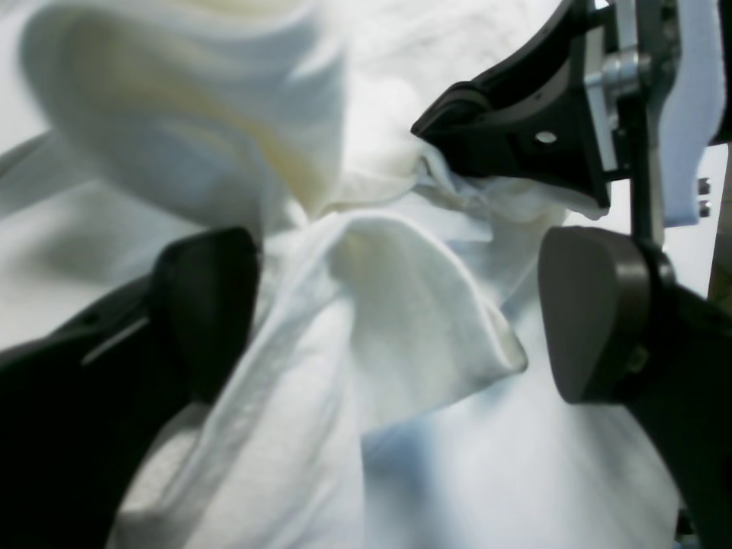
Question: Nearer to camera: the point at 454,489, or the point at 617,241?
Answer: The point at 617,241

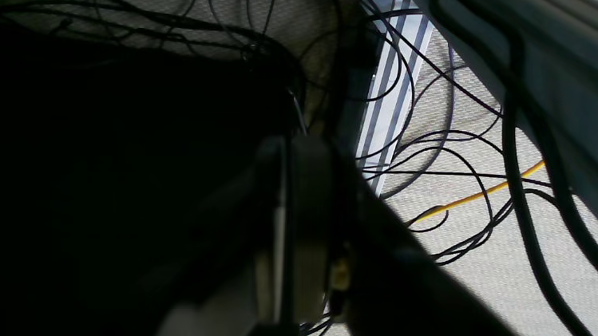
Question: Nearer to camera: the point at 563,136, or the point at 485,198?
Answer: The point at 563,136

